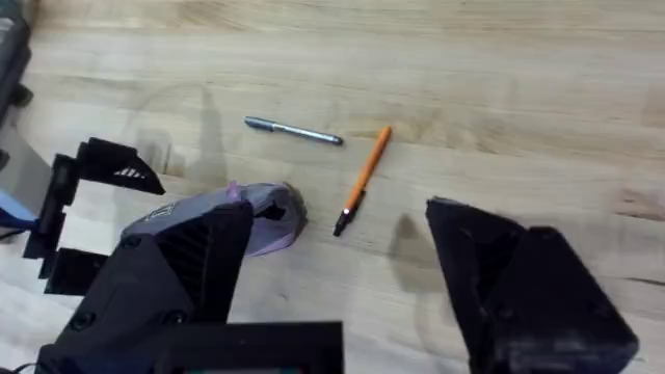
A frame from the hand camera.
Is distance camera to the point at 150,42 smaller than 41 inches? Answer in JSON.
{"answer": true}

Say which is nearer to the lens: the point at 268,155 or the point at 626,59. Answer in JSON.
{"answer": "point at 626,59"}

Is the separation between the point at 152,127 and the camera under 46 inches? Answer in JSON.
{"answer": true}

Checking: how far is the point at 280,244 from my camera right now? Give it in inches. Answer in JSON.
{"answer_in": 18.3}

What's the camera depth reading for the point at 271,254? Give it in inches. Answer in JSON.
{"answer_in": 19.2}

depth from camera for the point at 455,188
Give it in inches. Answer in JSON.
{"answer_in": 16.7}

